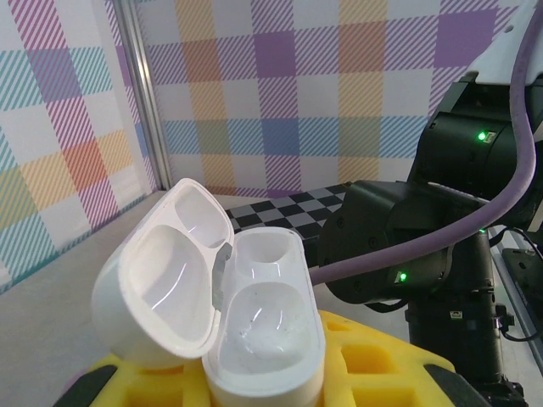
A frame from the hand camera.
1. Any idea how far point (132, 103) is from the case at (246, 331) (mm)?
856
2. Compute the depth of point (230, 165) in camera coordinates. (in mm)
849
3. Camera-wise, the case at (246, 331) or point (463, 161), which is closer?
case at (246, 331)
